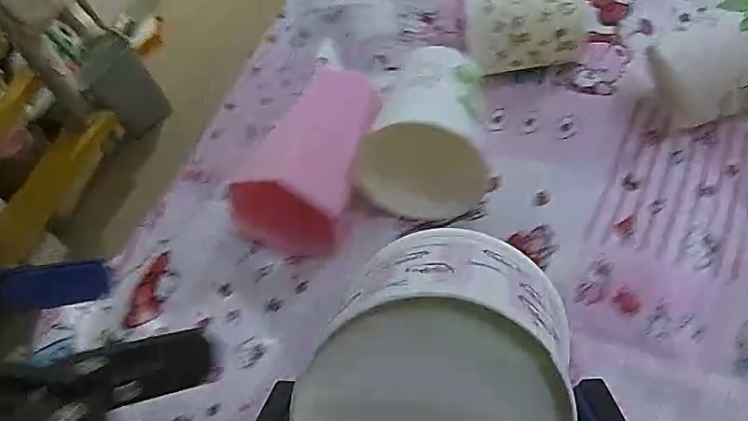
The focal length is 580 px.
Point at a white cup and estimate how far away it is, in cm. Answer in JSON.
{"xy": [418, 167], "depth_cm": 29.3}
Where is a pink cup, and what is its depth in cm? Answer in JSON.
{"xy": [288, 196], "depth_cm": 27.3}
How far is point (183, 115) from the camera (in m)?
1.48
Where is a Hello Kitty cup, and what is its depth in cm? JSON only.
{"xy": [434, 407], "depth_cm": 9.8}
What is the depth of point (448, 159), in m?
0.29
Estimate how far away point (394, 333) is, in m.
0.10
